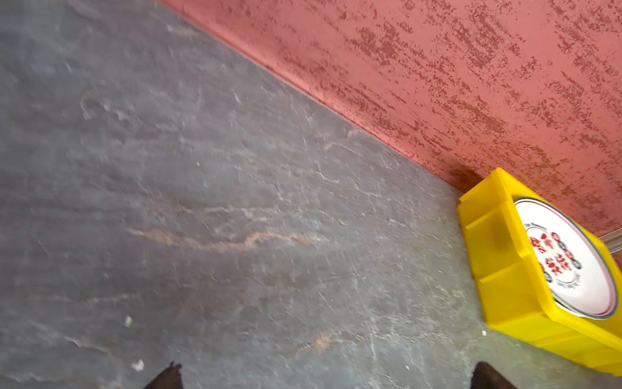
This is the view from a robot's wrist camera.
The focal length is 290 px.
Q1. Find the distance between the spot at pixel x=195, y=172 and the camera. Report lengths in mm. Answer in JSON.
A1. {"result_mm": 303}

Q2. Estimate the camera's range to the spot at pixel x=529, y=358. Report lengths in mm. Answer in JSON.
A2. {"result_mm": 411}

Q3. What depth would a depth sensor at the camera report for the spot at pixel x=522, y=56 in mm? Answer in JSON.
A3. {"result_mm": 436}

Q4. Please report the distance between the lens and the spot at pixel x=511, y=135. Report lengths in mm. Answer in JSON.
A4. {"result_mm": 531}

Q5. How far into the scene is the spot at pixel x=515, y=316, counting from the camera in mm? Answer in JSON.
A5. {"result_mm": 367}

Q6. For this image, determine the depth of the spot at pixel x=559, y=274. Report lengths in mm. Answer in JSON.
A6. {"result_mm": 435}

